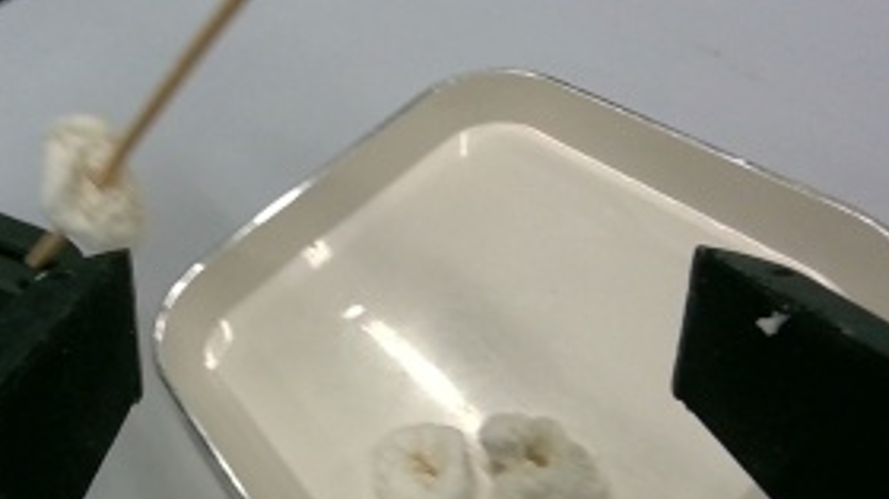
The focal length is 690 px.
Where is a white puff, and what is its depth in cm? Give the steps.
Position in the image: (423, 468)
Opposite edges: (373, 475), (471, 475)
Apparent size = 471 − 373 = 98 px
Real size ≈ 2.3 cm
Distance from the camera = focal length × real size ÷ apparent size = 690 × 2.3 ÷ 98 = 16.2 cm
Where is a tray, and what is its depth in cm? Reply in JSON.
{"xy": [452, 287], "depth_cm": 20.0}
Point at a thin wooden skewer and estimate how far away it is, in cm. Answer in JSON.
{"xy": [49, 246], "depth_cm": 16.0}
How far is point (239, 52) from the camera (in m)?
0.325
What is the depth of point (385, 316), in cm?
20.1
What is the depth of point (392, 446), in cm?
16.5
